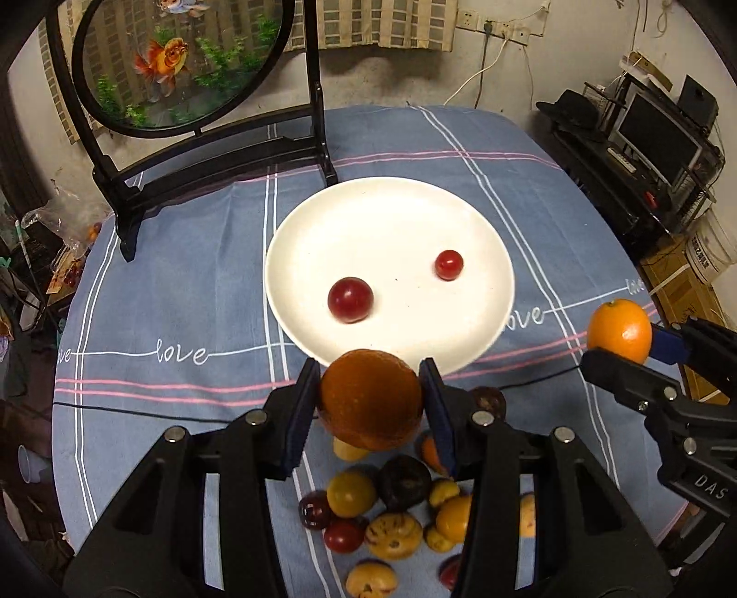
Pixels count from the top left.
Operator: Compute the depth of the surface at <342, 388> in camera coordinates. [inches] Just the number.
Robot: 3.9
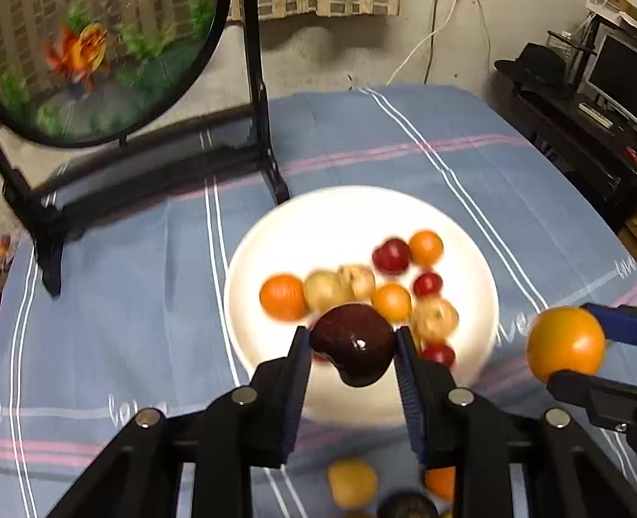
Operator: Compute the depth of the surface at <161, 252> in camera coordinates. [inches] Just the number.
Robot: 13.8
